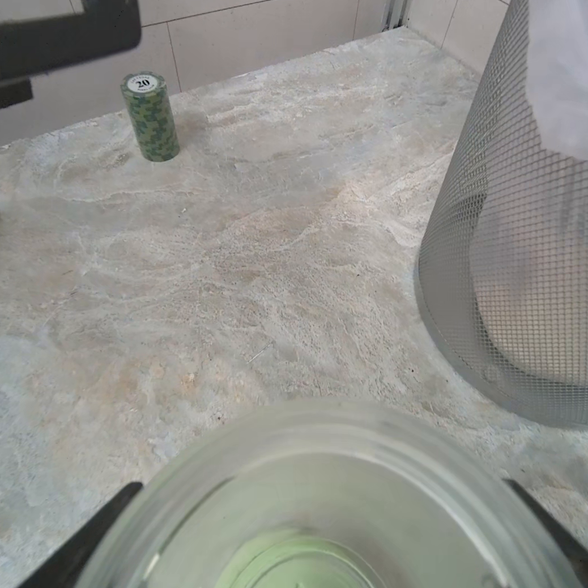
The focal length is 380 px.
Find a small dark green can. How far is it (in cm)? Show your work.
Pixel: (143, 86)
Edge pixels: (131, 121), (171, 111)
Span in pixels = √((171 − 131)² + (121 − 111)²) = 41 px
True span ≈ 3.9 cm
Distance from the camera = focal length × true span ÷ span in pixels = 380 × 3.9 ÷ 41 = 36.1 cm
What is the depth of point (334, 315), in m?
0.32
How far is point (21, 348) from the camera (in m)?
0.28
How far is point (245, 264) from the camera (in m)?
0.34
